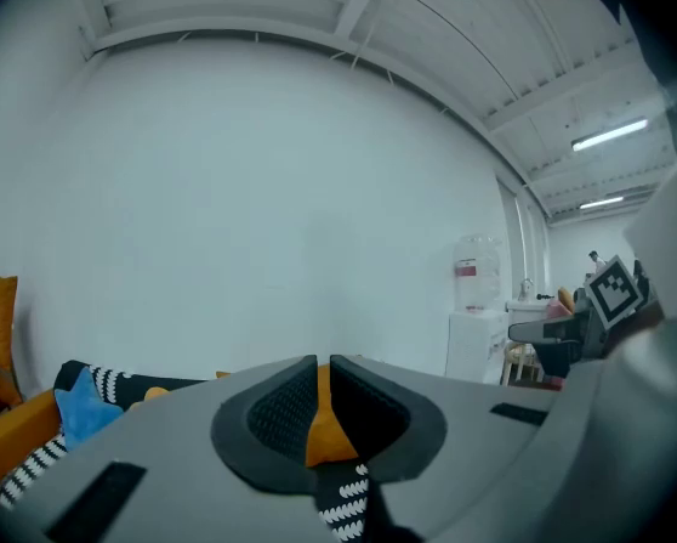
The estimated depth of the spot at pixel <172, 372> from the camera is 0.479 metres.
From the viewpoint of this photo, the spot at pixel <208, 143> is 0.587 metres away.
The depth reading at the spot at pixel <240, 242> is 0.633 metres.
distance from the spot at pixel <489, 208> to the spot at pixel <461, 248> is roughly 0.971 metres
